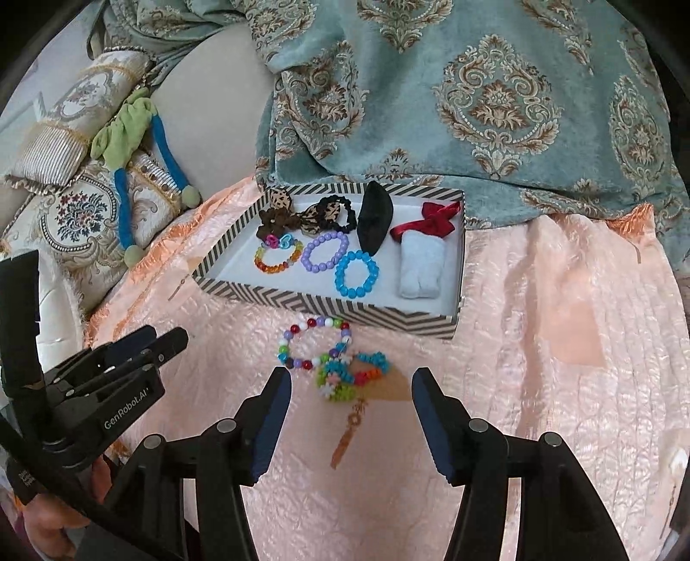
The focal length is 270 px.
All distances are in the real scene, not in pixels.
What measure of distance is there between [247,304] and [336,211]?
0.181 meters

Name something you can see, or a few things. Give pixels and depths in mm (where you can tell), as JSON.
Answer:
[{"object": "multicolour bead bracelet", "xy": [317, 343]}, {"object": "pale blue cloth roll", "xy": [420, 270], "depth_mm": 245}, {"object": "fan-shaped tag", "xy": [387, 386], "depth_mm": 213}, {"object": "striped tray", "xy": [328, 307], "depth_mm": 251}, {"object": "teal patterned throw", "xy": [474, 99], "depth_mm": 289}, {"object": "spiky bracelet", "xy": [349, 376]}]

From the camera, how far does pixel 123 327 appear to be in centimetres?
35.4

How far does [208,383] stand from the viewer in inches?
9.60

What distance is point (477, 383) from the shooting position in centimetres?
19.5

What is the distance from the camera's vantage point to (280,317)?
0.285m

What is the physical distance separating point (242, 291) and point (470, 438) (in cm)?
27.9

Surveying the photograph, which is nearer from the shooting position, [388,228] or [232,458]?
[232,458]

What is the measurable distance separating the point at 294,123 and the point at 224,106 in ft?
0.913

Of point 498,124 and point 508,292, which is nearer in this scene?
point 508,292

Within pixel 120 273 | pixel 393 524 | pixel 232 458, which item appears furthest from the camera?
pixel 120 273

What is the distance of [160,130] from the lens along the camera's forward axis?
21.47 inches

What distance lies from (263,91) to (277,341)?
54.9 centimetres

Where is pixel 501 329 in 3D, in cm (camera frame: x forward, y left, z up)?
(22.2, -14.6, -2.2)

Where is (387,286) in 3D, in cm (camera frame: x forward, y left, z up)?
(28.3, -4.3, 2.1)

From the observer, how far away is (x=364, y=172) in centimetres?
43.2

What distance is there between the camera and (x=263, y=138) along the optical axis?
44.0cm

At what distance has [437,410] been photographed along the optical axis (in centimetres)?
8.3
